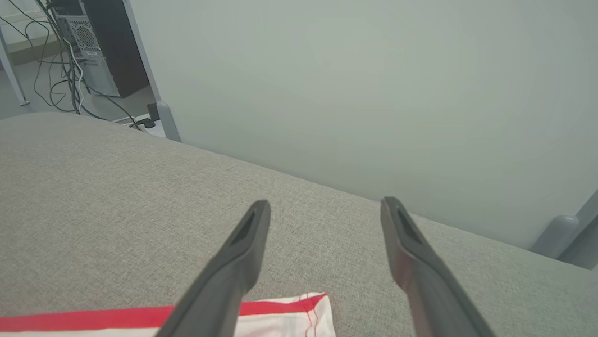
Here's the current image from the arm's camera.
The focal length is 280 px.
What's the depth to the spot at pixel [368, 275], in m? That's 0.20 metres.
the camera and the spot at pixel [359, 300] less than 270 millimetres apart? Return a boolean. True
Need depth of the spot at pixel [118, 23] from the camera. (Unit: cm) Depth: 118 centimetres.
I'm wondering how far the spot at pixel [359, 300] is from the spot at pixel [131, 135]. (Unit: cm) It comes to 37 centimetres.
